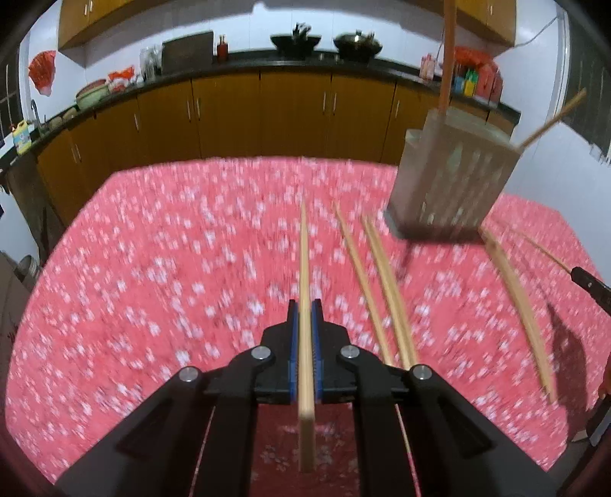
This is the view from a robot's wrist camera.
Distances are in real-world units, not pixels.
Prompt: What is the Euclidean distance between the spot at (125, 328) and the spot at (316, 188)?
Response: It comes to 28.0 centimeters.

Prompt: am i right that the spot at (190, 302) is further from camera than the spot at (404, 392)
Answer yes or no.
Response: yes

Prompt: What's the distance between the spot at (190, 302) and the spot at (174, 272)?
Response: I'd say 4.2 centimeters.

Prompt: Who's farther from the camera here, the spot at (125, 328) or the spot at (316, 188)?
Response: The farther one is the spot at (316, 188).

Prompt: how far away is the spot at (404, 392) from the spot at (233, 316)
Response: roughly 14.7 centimeters

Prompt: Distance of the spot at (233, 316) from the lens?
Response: Somewhere near 17.9 centimeters.

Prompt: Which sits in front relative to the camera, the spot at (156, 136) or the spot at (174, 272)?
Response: The spot at (174, 272), by the look of it.

